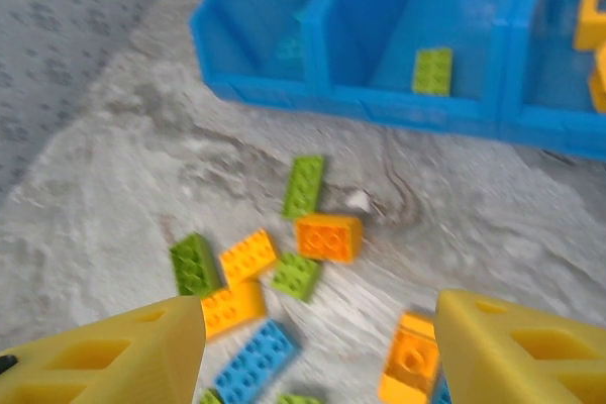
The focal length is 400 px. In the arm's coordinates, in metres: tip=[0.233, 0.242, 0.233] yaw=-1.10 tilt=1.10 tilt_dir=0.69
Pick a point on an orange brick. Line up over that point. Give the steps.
Orange brick: at (329, 236)
Where the gripper would land: (447, 391)
Error right in the image ≈ -0.066 m
Error up in the image ≈ 0.109 m
Image right, in the arm's axes = (cos(yaw), sin(yaw)) = (cos(-1.10), sin(-1.10)) = (0.454, -0.891)
Image up, in the arm's axes = (-sin(yaw), cos(yaw)) = (0.891, 0.454)
Move = error right × image right + error up × image up = -0.066 × (0.454, -0.891) + 0.109 × (0.891, 0.454) = (0.067, 0.108) m
New position = tip + move = (0.233, 0.242) + (0.067, 0.108) = (0.300, 0.350) m
Length of the move = √(0.067² + 0.108²) = 0.127 m
Lined up to begin with (within 0.02 m)? 0.127 ≥ 0.02, so no
